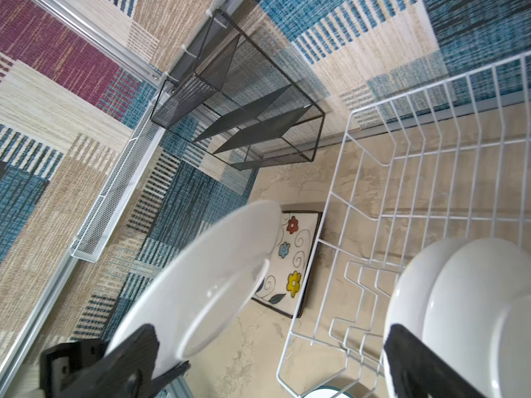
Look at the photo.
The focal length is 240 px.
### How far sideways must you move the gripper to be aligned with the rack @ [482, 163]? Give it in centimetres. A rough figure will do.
Probably 33 centimetres to the right.

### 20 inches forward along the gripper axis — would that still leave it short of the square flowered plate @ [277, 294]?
no

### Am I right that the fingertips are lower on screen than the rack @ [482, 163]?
Yes.

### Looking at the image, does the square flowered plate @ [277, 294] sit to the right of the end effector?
yes

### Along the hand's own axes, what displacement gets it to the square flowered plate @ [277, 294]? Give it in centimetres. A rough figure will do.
It's 2 centimetres to the right, 31 centimetres down and 32 centimetres forward.

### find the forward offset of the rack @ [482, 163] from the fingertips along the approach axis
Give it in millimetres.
Estimated 288 millimetres.

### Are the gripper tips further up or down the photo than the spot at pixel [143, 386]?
The gripper tips are further up in the photo.

